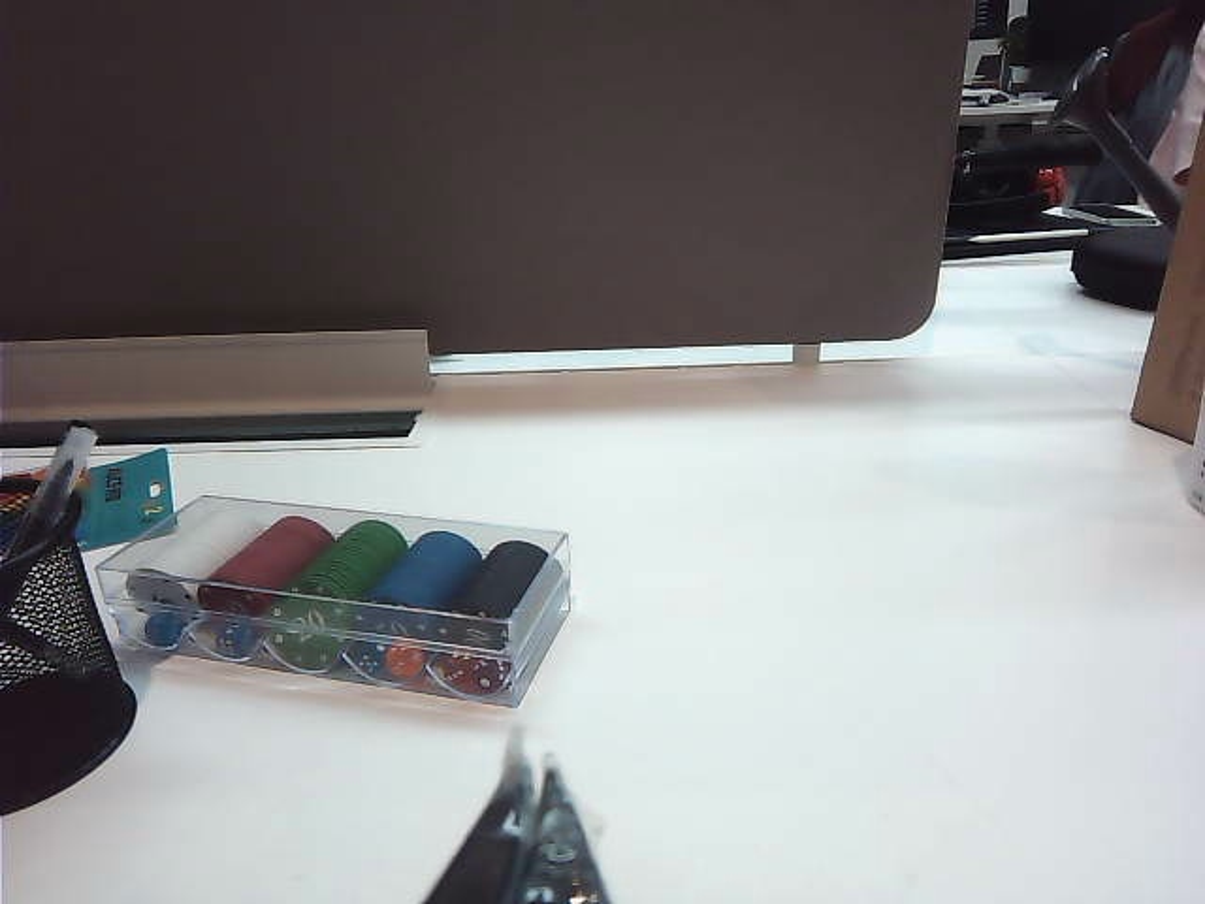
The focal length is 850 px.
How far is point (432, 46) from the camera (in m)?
0.625
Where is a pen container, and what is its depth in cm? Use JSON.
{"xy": [48, 650], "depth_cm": 31.5}
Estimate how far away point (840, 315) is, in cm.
71.5
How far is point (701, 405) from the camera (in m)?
0.663
